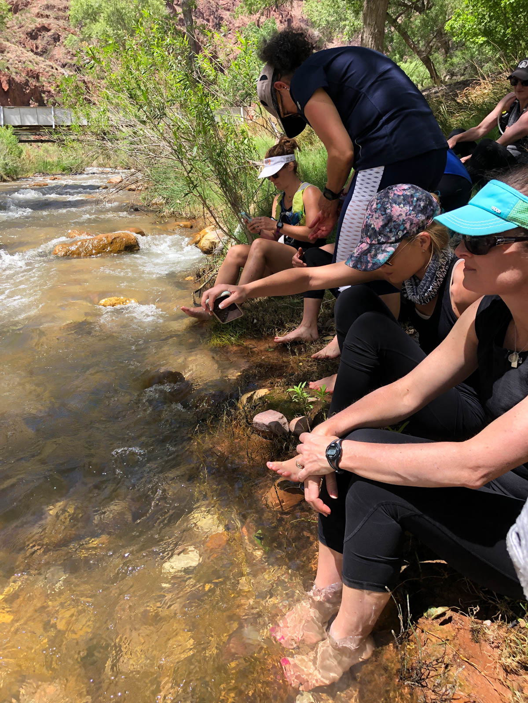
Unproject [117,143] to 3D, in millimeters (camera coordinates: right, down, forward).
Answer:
(-1617, -2303, 5496)

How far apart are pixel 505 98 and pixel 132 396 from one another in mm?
3983

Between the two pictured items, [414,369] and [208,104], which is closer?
[414,369]

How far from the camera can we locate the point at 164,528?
7.11 ft

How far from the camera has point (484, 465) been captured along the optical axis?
122 cm

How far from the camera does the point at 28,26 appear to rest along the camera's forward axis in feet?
130

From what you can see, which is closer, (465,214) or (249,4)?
(465,214)

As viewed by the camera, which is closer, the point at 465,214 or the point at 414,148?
the point at 465,214

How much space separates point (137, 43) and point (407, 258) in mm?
5024

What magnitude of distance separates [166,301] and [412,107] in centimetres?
324

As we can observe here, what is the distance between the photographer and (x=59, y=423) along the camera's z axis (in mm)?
2994

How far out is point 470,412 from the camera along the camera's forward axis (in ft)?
5.81

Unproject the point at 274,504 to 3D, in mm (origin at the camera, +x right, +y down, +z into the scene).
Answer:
(47, 690, 2244)

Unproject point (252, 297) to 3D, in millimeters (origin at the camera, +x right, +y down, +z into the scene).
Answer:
(-51, -247, 2264)

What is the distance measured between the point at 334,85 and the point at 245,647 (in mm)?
2353

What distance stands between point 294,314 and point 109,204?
822 cm

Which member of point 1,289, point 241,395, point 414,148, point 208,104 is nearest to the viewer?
point 414,148

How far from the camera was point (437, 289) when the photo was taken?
6.53 ft

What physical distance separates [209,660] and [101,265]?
5435 mm

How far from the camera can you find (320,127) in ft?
7.65

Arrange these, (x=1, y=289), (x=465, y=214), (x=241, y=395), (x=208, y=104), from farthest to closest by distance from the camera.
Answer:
1. (x=1, y=289)
2. (x=208, y=104)
3. (x=241, y=395)
4. (x=465, y=214)

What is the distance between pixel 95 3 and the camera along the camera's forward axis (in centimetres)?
3353

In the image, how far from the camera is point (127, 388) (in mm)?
3324
